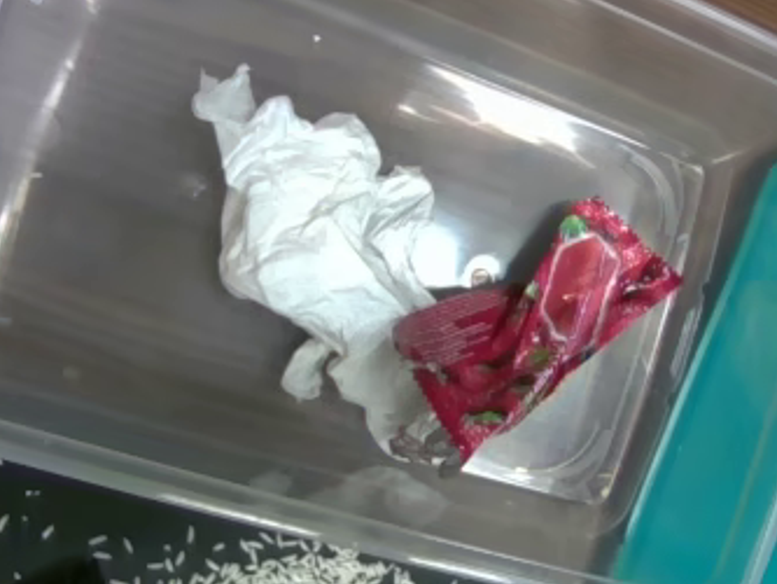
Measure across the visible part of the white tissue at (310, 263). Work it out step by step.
True span: about 6.9 cm
Edges: (223, 277), (412, 247)
Span in the image = sqrt((412 - 223)^2 + (277 - 247)^2) = 191 px
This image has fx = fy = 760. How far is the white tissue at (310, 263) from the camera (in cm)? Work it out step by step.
Depth = focal length * true span / span in the image = 760 * 6.9 / 191 = 27.5 cm
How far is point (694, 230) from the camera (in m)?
0.35
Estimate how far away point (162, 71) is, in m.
0.30
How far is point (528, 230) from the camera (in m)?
0.33
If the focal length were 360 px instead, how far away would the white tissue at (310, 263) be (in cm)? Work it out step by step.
Depth = focal length * true span / span in the image = 360 * 6.9 / 191 = 13.0 cm
